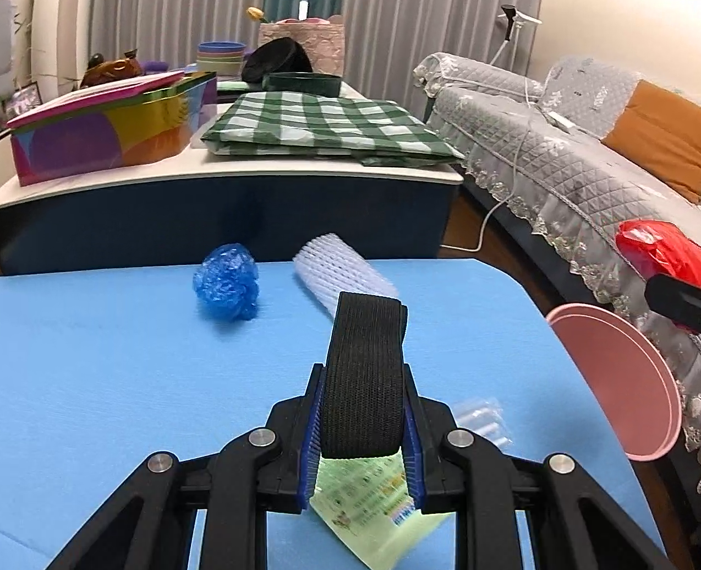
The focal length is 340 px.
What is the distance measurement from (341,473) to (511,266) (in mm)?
942

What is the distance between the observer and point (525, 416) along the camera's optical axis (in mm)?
230

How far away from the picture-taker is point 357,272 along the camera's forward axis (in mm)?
300

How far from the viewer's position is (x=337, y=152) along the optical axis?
0.307 metres

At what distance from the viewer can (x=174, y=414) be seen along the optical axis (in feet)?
0.666

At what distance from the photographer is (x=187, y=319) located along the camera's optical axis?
271mm

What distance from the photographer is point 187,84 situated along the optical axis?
11.86 inches

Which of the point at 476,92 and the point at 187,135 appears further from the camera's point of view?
the point at 476,92

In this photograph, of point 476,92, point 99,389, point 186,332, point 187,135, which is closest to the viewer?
point 99,389

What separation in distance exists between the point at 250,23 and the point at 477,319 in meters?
2.052

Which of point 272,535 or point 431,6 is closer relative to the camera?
point 272,535

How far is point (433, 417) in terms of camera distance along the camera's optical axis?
0.086 m

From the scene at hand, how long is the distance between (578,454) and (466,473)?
22.6cm

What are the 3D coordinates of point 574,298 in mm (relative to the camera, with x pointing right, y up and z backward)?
(575, -32, -733)

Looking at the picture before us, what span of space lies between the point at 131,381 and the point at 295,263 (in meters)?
0.179

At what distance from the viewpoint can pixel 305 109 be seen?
431mm

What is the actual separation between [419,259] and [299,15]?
6.432 feet

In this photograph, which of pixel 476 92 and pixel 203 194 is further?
pixel 476 92

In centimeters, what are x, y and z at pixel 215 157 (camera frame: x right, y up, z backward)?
(-13.5, 12.7, -30.3)

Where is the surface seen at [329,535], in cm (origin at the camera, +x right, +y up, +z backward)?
(-1.3, -14.5, -15.7)

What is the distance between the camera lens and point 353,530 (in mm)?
149

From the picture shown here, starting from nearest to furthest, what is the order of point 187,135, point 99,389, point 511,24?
1. point 99,389
2. point 187,135
3. point 511,24

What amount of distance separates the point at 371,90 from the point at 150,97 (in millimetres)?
1967
